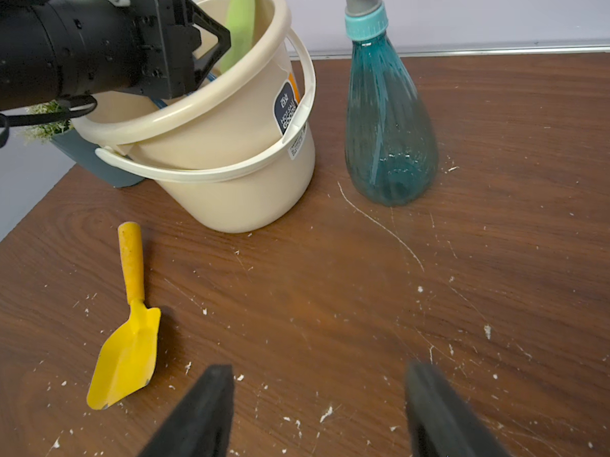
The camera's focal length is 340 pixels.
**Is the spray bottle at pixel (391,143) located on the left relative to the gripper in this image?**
No

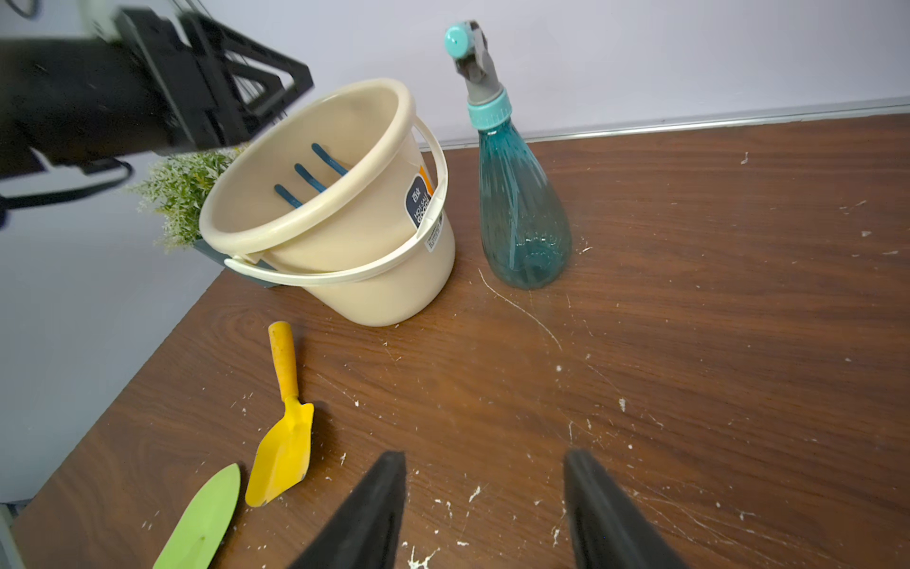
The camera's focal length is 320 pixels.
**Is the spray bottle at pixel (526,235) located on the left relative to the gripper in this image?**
No

